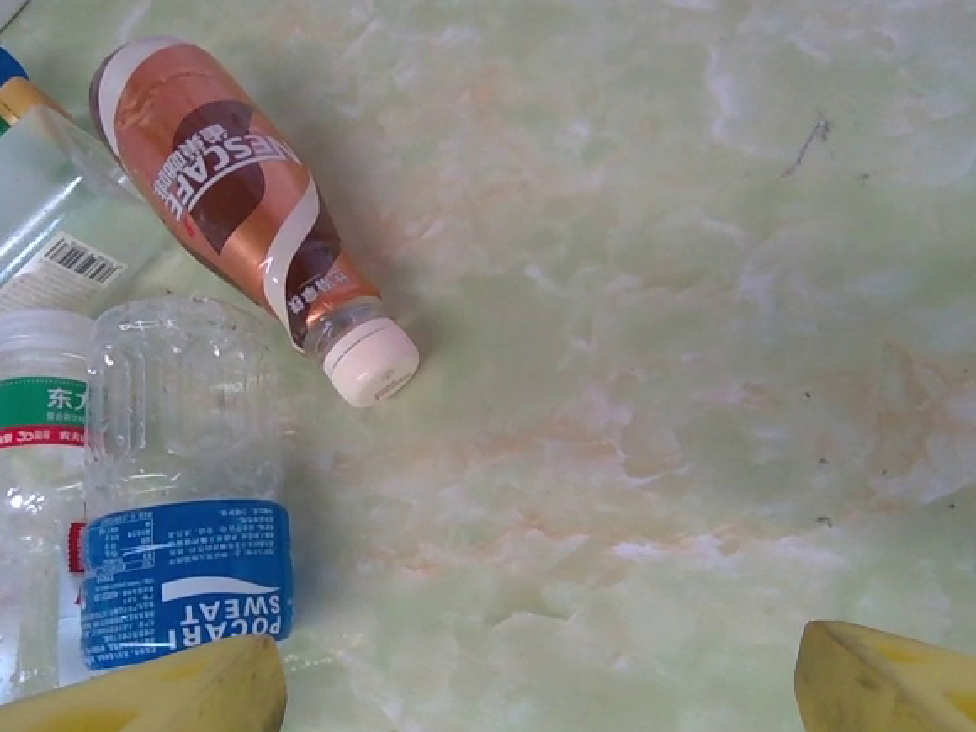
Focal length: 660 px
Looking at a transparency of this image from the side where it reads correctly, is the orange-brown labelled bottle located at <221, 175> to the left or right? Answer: left
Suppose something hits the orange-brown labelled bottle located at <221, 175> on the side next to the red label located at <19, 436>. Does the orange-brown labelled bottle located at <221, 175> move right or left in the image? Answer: right
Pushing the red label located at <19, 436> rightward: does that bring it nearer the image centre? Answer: yes
